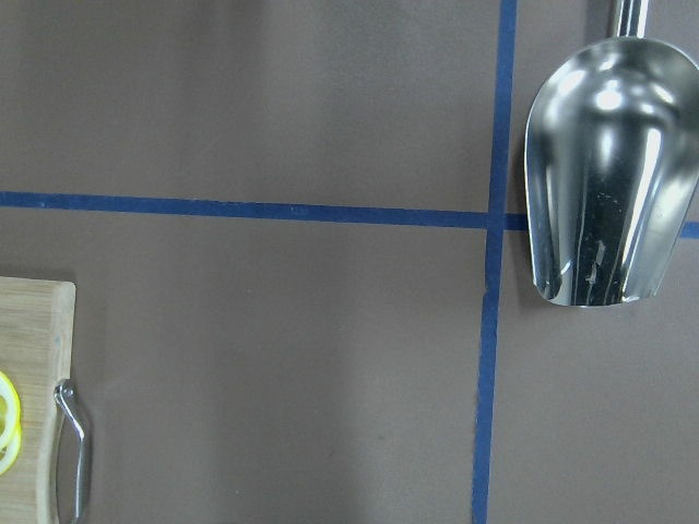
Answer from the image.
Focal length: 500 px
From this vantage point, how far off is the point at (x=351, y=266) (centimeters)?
That's 31.5 centimeters.
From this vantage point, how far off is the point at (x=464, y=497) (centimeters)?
That's 31.2 centimeters.
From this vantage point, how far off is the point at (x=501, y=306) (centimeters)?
That's 31.0 centimeters.
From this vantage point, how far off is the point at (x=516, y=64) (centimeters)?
That's 30.7 centimeters.
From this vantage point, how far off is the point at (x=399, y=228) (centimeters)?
That's 31.3 centimeters.
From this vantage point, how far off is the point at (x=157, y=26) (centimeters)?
That's 31.9 centimeters.
